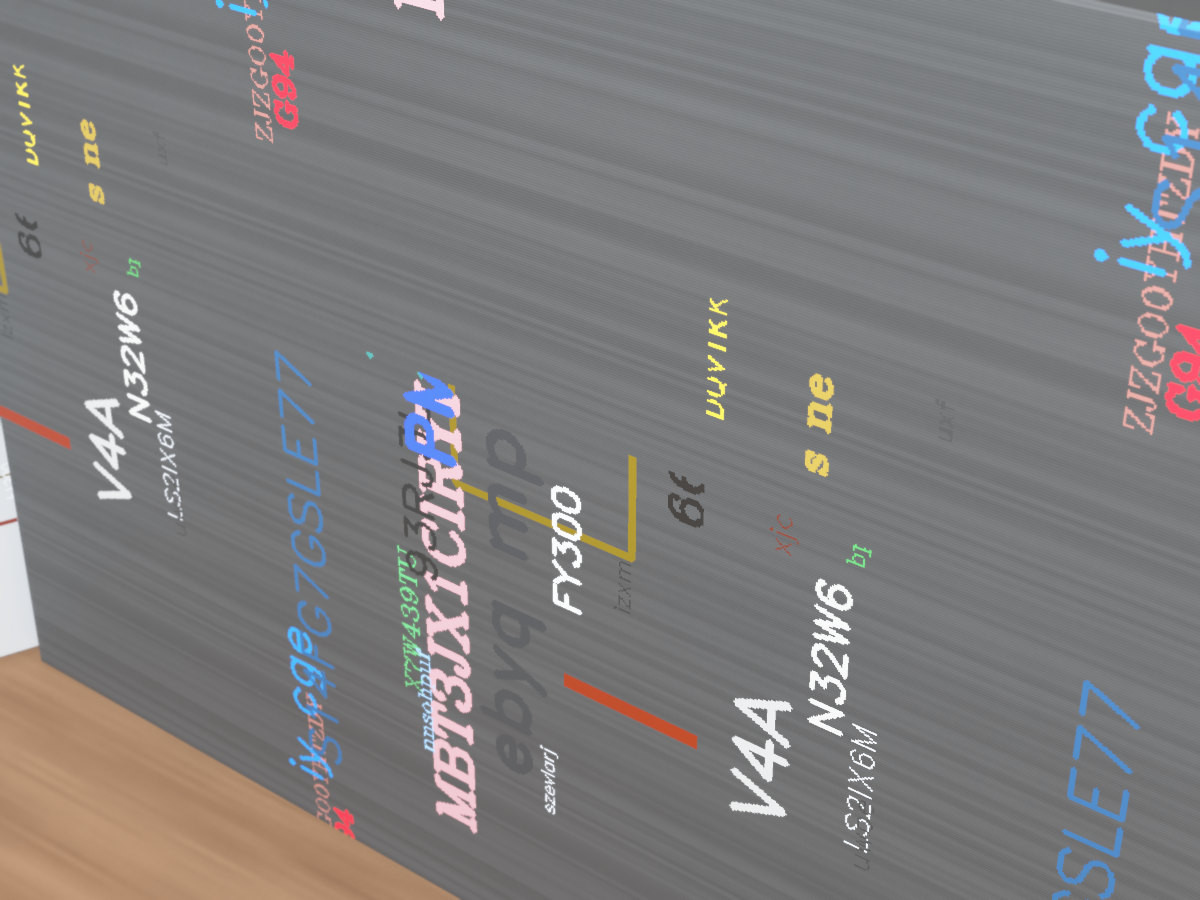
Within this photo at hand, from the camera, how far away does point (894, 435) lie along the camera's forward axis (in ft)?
0.901

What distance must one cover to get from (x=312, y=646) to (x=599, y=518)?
8.6cm

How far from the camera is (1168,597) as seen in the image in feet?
0.846

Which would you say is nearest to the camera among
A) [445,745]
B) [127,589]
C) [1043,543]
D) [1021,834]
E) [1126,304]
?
[1126,304]

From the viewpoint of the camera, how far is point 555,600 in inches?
13.06

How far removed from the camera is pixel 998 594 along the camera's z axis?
10.81 inches

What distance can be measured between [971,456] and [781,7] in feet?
0.204

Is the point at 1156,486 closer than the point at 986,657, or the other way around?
the point at 1156,486

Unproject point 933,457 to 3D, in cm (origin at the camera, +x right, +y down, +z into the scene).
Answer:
(4.4, 0.1, 27.2)

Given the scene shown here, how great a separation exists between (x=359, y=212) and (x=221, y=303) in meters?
0.044

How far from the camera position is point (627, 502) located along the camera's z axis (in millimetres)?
312

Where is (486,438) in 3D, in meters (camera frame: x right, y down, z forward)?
(-0.018, -0.002, 0.326)

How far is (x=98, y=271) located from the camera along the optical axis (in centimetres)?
37.5

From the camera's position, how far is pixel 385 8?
0.302 m

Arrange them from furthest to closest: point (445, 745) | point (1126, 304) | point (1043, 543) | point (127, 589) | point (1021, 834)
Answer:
point (127, 589) → point (445, 745) → point (1021, 834) → point (1043, 543) → point (1126, 304)

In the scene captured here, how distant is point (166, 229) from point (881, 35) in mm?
152

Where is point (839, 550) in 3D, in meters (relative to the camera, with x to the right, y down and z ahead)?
(0.033, 0.014, 0.289)

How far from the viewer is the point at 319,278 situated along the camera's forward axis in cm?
33.6

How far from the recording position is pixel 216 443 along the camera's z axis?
37.3 centimetres

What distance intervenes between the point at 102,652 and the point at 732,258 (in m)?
0.203

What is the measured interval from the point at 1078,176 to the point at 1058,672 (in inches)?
2.71
